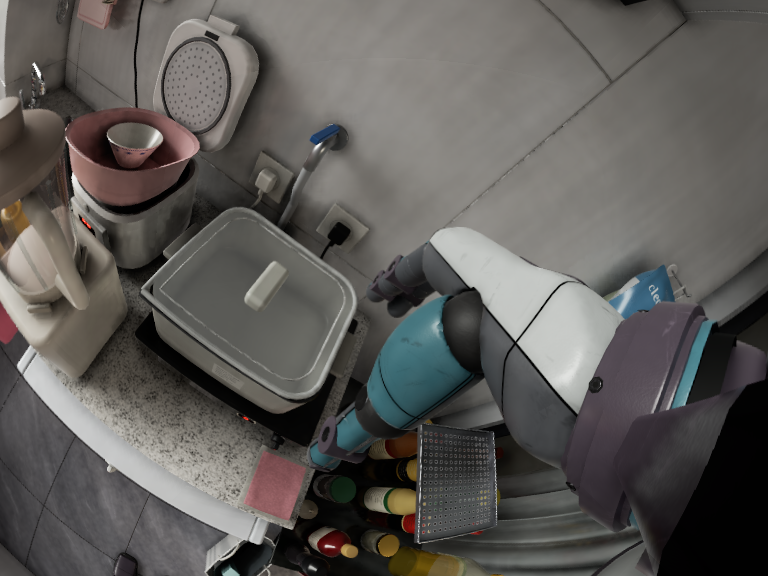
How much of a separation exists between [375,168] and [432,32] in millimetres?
246

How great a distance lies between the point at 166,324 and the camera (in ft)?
1.02

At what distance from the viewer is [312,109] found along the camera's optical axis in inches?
16.34

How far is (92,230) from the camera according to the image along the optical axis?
30.9 centimetres

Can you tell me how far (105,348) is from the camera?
331mm

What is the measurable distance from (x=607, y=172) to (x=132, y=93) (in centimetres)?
103.3

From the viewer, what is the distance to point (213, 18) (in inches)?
10.82

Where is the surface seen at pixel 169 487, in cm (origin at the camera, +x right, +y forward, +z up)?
(-37.8, 33.1, -35.2)

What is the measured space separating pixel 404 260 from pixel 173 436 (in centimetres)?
46.6

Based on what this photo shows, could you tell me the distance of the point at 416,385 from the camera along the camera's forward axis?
0.330 feet

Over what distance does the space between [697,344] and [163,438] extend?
0.56 m

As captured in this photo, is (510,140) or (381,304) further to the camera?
(381,304)

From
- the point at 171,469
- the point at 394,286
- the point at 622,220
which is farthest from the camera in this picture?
the point at 622,220

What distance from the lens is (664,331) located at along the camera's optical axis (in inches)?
1.65

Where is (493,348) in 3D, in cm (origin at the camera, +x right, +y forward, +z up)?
(3.2, 8.0, -1.8)

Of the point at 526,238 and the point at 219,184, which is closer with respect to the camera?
the point at 526,238

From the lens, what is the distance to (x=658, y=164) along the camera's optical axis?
300 millimetres

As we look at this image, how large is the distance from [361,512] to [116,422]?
0.62 metres

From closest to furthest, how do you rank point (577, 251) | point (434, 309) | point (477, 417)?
point (434, 309), point (577, 251), point (477, 417)

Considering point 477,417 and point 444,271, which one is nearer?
point 444,271

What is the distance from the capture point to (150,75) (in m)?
0.38

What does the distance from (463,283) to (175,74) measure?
613 mm

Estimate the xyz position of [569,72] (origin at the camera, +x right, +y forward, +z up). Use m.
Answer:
(0.262, 0.274, 0.304)
